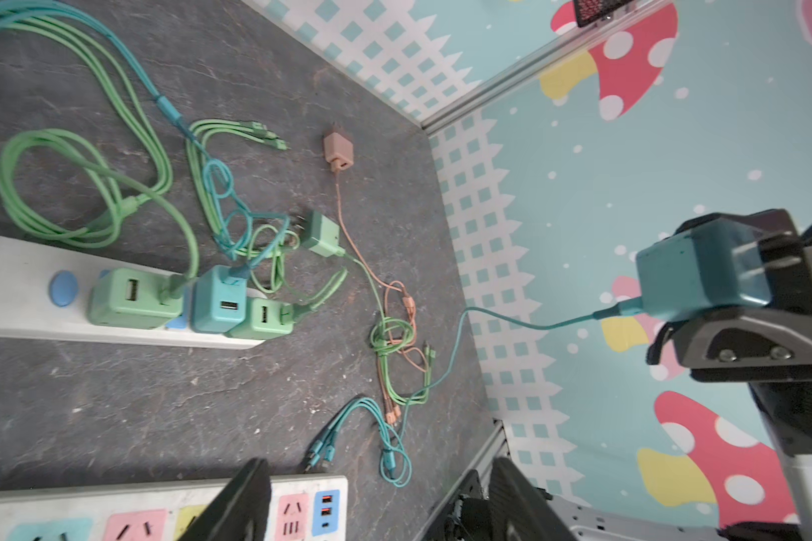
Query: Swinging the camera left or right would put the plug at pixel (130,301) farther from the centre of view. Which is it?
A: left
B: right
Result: B
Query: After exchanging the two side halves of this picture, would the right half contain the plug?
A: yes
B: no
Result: A
